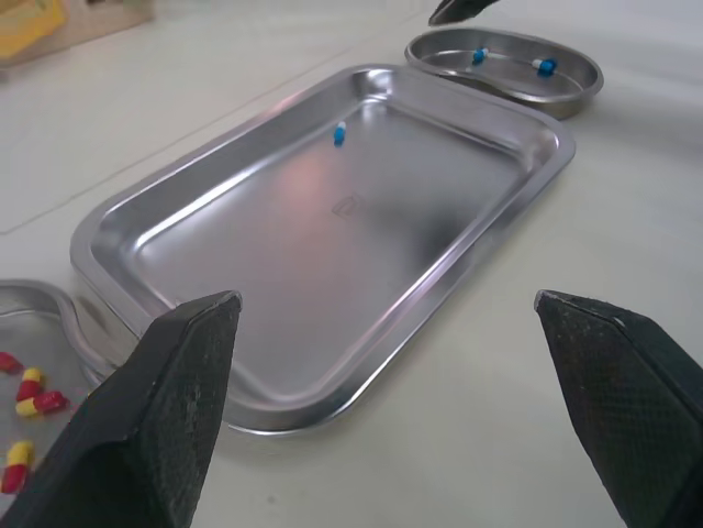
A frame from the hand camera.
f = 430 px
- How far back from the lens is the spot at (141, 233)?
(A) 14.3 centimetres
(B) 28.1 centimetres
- (B) 28.1 centimetres
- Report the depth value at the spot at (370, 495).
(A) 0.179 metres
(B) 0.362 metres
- (A) 0.179 metres
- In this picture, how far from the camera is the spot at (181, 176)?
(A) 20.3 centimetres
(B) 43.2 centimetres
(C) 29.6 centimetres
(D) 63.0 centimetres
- (C) 29.6 centimetres
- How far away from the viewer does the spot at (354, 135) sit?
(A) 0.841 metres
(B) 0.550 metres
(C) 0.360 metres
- (C) 0.360 metres
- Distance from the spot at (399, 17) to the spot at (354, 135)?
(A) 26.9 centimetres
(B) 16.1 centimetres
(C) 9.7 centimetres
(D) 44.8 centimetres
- (A) 26.9 centimetres
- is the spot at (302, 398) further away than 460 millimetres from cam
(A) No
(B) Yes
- (A) No
